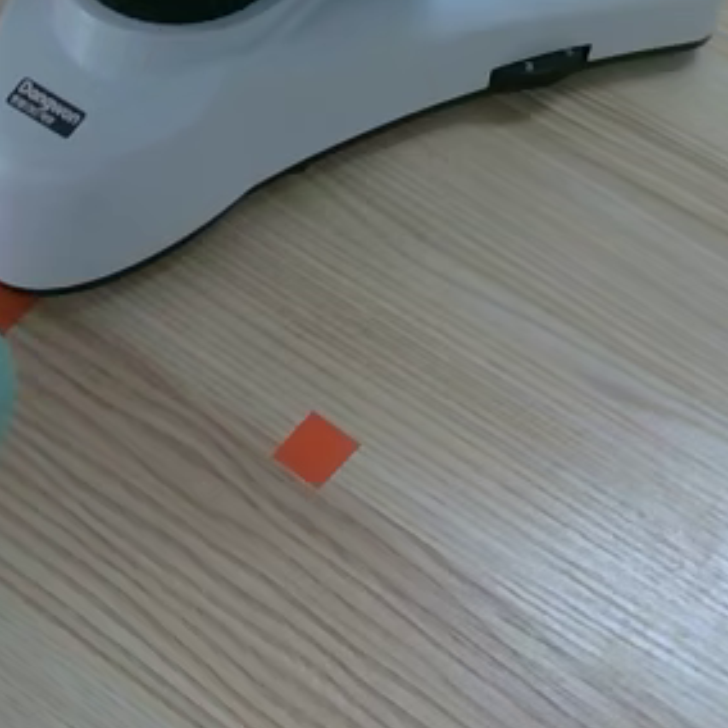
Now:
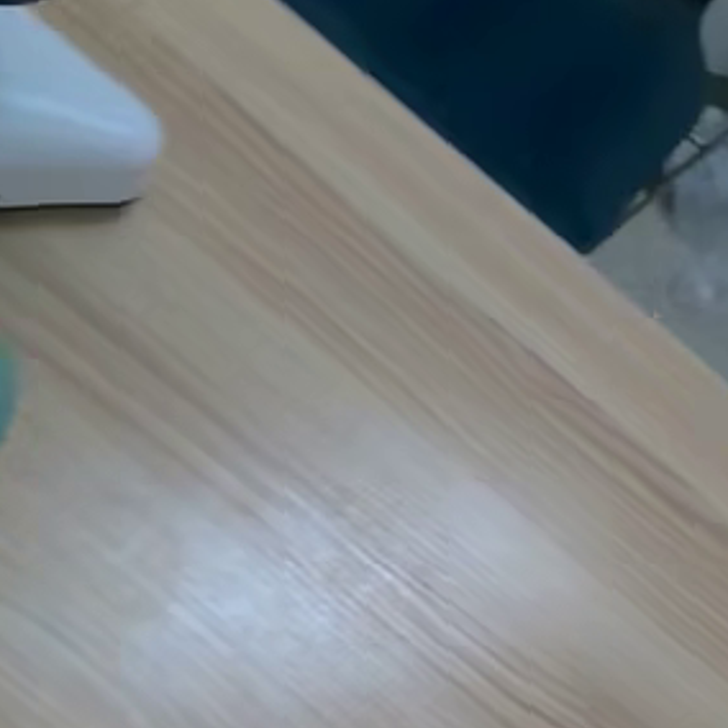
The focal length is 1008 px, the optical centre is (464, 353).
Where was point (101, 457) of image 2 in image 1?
out of view
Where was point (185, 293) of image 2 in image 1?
out of view
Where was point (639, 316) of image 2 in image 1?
out of view
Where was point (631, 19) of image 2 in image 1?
out of view
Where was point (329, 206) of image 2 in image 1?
out of view
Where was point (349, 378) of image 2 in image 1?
out of view
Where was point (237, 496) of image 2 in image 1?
out of view
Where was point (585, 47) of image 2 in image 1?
out of view
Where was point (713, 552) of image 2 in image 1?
out of view
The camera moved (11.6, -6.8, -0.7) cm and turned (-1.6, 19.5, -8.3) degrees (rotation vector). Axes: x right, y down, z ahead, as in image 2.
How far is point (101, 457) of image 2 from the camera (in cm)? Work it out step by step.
In image 1: out of view, so can't triangulate
Depth ≈ 38.0 cm
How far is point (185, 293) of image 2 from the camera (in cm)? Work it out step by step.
In image 1: out of view, so can't triangulate
Depth ≈ 42.6 cm
